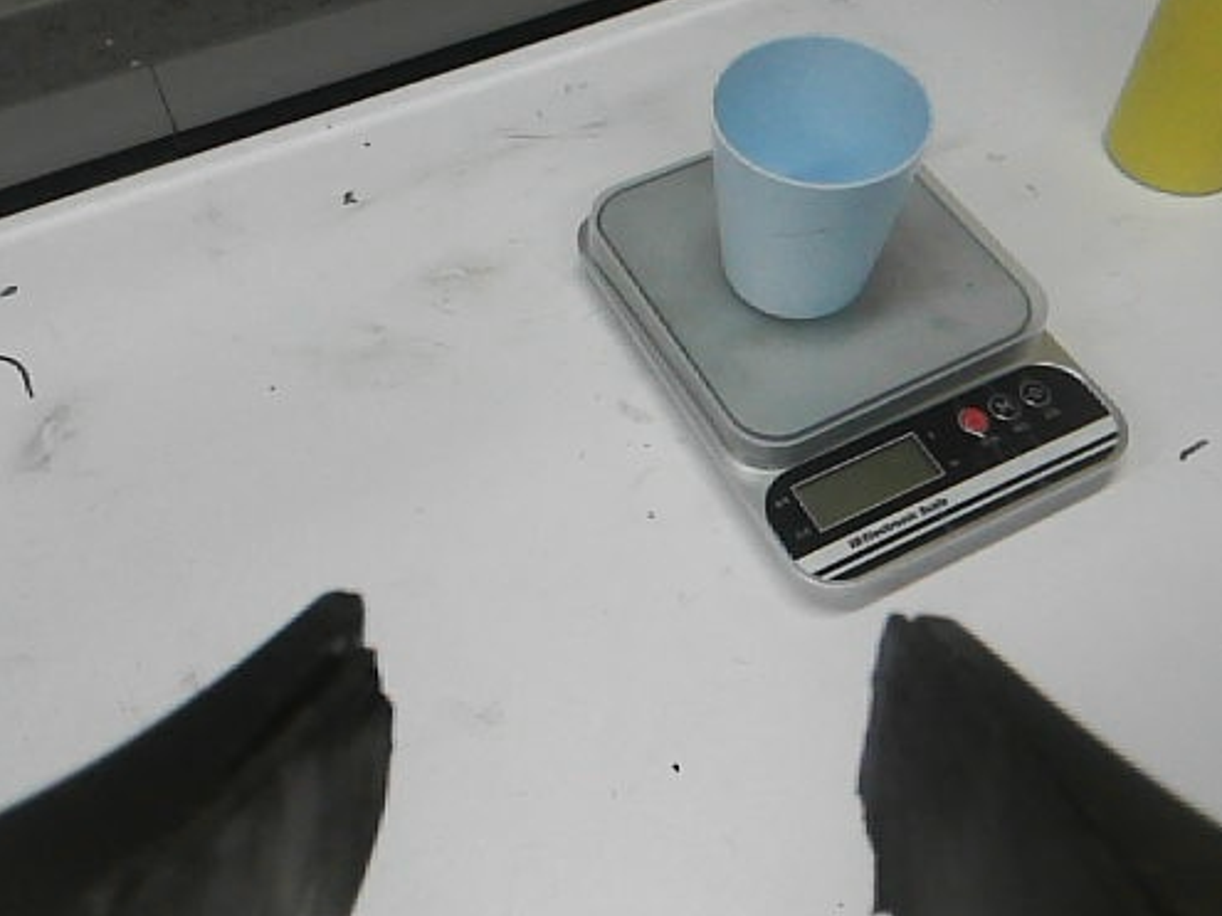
> Ignore everything else; how wide is the cup, in millimeters?
66
> Tell me the actual length of the cup. (in millimeters)
99
> What's the z-distance of the cup from the camera, in millimeters?
449
> please estimate depth for the scale
(in millimeters)
451
